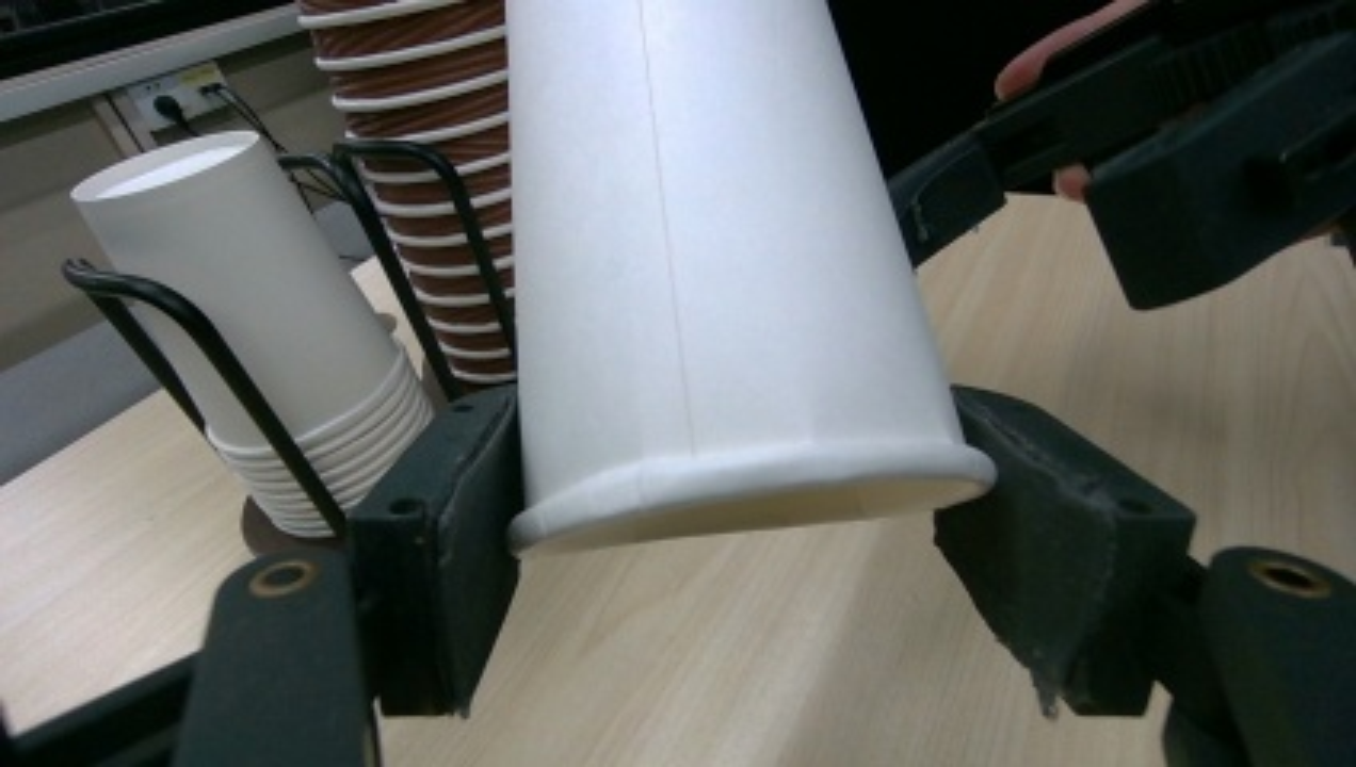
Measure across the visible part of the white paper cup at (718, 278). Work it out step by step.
Actual size: about 4.7 cm
Edges: (519, 278), (909, 278)
Size in pixels = 909 - 519 = 390 px
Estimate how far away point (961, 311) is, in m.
0.333
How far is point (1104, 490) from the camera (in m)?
0.064
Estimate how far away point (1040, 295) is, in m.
0.332
